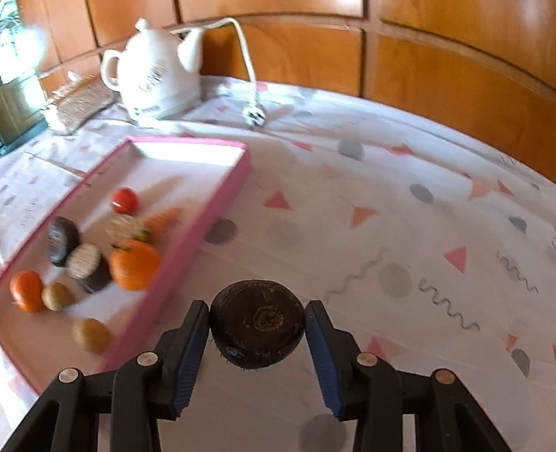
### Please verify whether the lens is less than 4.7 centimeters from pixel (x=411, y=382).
no

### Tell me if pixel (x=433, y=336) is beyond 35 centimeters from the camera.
no

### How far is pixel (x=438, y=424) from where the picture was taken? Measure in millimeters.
about 48 millimeters

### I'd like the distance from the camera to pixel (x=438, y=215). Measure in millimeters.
about 246 millimeters

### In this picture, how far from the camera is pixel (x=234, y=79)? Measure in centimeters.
about 46.3 centimeters

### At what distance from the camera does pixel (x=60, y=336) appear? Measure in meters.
about 0.156 meters

